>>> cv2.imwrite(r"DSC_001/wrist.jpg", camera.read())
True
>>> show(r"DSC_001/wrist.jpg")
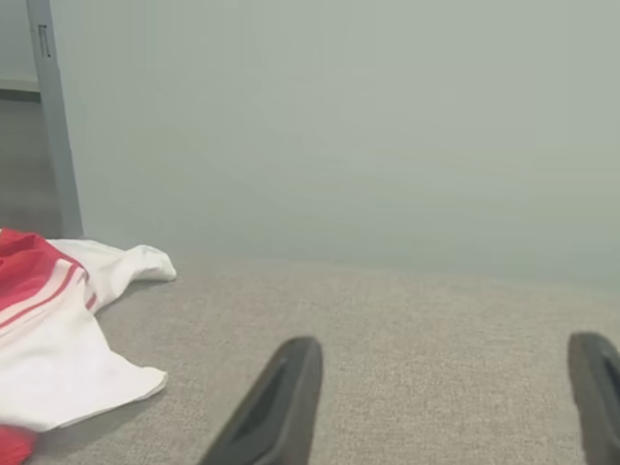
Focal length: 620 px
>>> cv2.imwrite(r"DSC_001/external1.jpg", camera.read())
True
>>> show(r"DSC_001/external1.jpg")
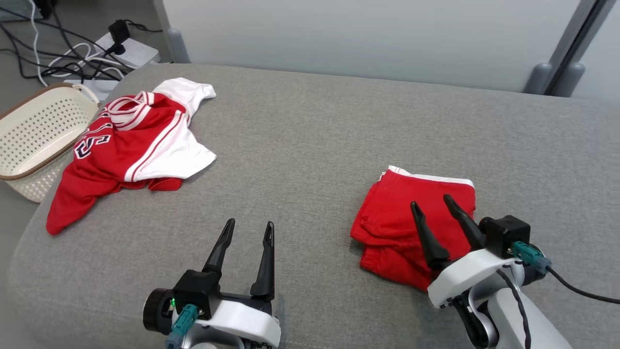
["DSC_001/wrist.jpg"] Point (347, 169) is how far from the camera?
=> That's 31.4 in.
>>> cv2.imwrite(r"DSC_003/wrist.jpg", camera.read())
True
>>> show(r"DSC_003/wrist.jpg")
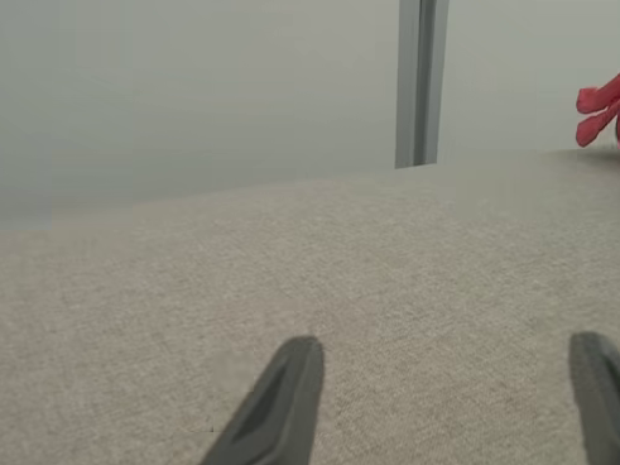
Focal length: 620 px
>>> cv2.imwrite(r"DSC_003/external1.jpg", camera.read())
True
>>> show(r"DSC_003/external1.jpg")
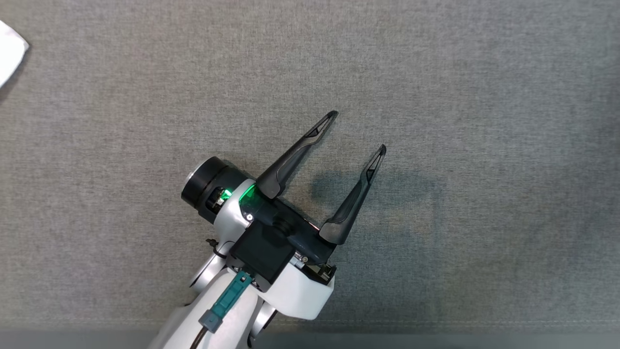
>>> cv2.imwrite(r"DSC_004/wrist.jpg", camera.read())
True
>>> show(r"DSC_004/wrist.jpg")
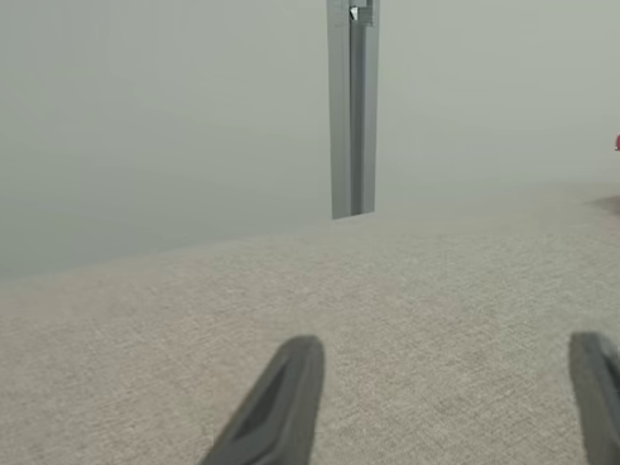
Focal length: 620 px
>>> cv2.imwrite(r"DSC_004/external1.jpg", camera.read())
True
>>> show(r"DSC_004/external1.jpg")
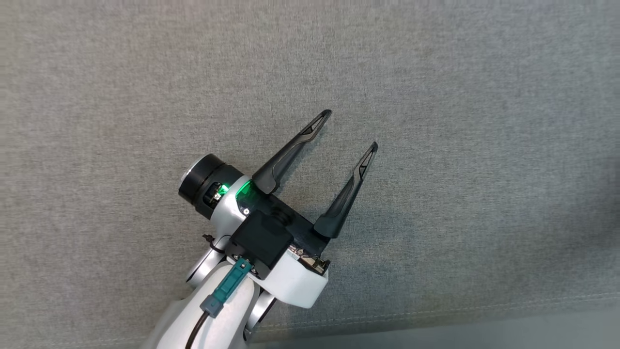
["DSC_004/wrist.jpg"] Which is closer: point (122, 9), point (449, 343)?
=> Pretty sure it's point (449, 343).
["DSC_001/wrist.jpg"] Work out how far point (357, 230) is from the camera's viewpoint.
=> Depth: 32.5 in.
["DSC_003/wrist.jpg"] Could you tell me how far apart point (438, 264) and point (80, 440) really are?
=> Looks like 5.7 in.
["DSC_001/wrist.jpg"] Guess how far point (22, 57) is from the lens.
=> The depth is 113.6 in.
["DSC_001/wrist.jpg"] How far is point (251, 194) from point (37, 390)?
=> 21.0 in or so.
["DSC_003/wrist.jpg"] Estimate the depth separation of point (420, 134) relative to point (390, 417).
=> Around 24.0 in, I think.
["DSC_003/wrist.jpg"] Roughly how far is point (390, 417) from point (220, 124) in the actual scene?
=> Straight line: 21.2 in.
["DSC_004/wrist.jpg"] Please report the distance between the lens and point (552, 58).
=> Estimated at 33.9 in.
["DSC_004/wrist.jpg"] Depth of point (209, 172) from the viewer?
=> 27.0 in, roughly.
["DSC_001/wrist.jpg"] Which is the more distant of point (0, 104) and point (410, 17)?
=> Probably point (0, 104).
